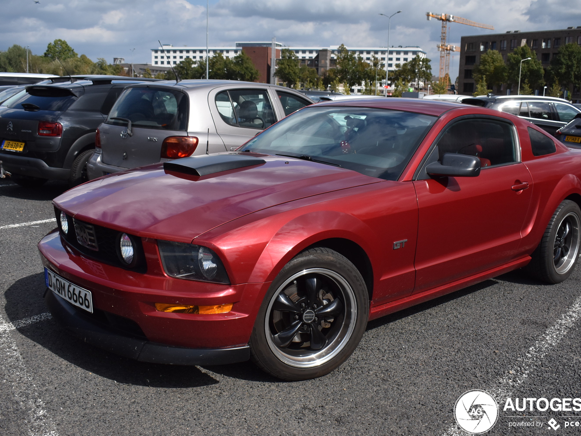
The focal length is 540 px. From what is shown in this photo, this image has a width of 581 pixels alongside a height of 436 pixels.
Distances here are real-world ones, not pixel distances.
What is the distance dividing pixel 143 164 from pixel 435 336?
3.69m

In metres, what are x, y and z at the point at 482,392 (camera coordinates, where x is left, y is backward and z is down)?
(-1.03, -2.88, 0.93)

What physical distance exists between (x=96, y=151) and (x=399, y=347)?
4633mm

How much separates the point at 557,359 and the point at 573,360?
0.10 meters

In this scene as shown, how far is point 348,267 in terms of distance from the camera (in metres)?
2.89

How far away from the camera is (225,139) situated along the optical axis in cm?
593

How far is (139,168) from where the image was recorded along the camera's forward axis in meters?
3.69

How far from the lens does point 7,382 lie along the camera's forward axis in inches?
110

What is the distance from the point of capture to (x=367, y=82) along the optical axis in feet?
241

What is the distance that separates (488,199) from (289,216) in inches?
67.5

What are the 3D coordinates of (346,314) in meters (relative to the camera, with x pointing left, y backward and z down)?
(-0.31, -2.96, 0.53)

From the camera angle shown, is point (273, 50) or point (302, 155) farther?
point (273, 50)

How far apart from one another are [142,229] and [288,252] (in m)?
0.71

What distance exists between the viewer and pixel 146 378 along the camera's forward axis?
2889mm

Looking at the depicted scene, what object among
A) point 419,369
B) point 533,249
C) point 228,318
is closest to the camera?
point 228,318

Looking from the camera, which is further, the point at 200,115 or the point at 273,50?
the point at 273,50

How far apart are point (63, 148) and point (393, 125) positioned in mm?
5297

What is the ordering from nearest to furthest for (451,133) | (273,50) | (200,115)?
1. (451,133)
2. (200,115)
3. (273,50)

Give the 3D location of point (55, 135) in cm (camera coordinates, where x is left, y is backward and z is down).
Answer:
(320, -733, -113)

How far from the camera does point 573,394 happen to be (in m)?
2.87

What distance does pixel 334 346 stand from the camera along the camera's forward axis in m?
2.95

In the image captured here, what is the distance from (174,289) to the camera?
250 cm

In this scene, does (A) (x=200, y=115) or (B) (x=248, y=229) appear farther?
(A) (x=200, y=115)
